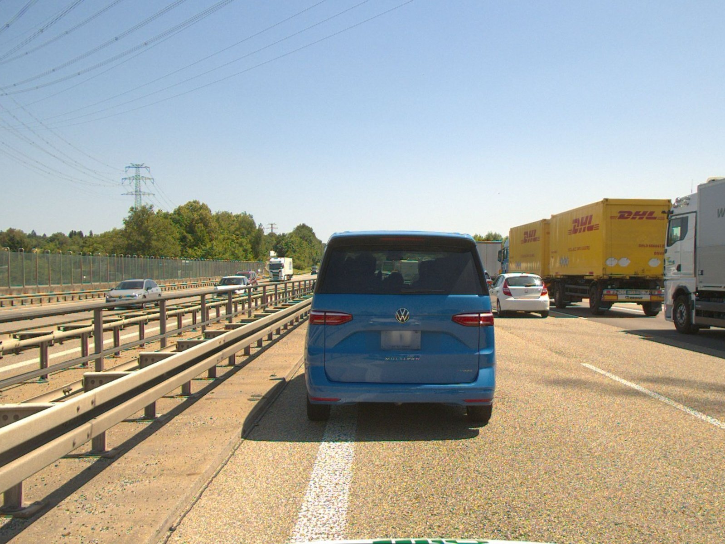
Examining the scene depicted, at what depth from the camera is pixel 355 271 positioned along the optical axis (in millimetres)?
6921

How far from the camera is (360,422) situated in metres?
7.08

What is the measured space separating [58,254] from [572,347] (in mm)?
50121

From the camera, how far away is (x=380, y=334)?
6671 mm

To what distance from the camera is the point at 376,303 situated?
6.77 metres

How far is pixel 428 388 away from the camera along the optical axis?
666 cm

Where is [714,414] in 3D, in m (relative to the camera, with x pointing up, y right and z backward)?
(-1.48, 3.85, -7.86)

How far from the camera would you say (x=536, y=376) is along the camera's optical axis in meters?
10.6

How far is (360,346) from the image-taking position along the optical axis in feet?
22.2

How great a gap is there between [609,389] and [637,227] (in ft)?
59.5

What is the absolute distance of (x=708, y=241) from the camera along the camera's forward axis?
57.4 feet

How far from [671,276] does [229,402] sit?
1539 centimetres

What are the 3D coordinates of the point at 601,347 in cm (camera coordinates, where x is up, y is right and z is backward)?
(-148, 487, -1476)

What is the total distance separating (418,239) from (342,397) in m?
1.57

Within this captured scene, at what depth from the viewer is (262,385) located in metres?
9.25

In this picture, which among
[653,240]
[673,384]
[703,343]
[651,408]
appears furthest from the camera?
[653,240]

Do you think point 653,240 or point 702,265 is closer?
point 702,265

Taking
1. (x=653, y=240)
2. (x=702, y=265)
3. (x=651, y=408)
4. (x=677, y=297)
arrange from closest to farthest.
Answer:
(x=651, y=408), (x=702, y=265), (x=677, y=297), (x=653, y=240)

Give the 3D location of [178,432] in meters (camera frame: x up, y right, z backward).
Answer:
(-1.36, -1.63, -6.58)

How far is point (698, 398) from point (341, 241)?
5090 mm

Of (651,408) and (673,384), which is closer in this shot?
(651,408)

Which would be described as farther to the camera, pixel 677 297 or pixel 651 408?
pixel 677 297

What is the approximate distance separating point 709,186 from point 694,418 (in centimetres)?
1144
